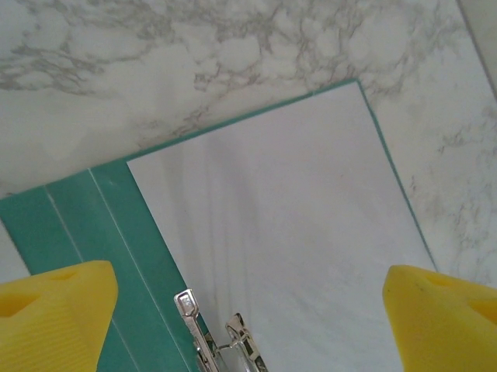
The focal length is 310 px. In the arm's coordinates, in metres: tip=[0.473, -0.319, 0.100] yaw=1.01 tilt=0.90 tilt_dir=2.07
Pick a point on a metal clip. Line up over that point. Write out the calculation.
Metal clip: pixel (210, 359)
Where the gripper would land: (174, 270)
Gap right in the picture ≈ 0.020 m
Gap up in the picture ≈ -0.045 m
Picture right, in the arm's axes = (cos(yaw), sin(yaw)) = (cos(1.01), sin(1.01)) = (0.532, 0.847)
Picture up, in the arm's axes = (-sin(yaw), cos(yaw)) = (-0.847, 0.532)
Move = gap right * picture right + gap up * picture up = 0.020 * (0.532, 0.847) + (-0.045) * (-0.847, 0.532) = (0.049, -0.007) m
Goal = tip + move = (0.473, -0.319) + (0.049, -0.007) = (0.522, -0.326) m
Distance to move = sqrt(0.049^2 + (-0.007)^2) = 0.049 m
Lined up before the move (within 0.02 m)? 0.049 >= 0.02, so no
